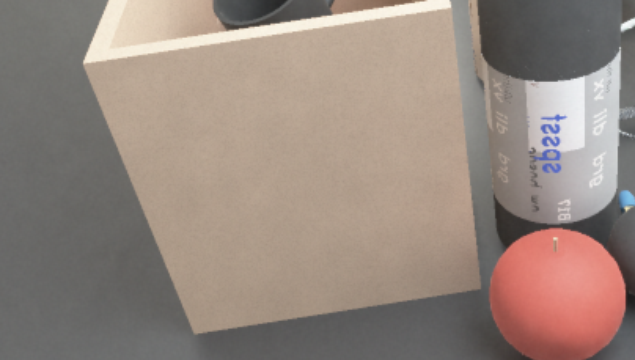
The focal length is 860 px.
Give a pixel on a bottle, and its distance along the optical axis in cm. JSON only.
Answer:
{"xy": [550, 27], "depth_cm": 47.3}

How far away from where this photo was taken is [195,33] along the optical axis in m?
0.694

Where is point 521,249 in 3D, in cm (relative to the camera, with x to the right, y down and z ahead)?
(12.3, 4.2, 51.1)

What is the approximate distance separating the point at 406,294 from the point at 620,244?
149 millimetres

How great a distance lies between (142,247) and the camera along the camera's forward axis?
0.694 meters

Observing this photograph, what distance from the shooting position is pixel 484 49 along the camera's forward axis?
0.520 meters

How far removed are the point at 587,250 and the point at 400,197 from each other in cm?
11.9

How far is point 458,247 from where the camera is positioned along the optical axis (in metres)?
0.564

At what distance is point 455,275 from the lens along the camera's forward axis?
0.581m

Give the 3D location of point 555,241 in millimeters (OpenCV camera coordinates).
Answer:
(139, 36, 491)

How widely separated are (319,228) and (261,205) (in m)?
0.041

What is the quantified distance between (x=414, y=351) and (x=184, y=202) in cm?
17.5

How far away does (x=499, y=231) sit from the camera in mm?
618

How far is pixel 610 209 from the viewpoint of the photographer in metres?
0.578

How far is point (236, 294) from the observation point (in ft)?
1.930
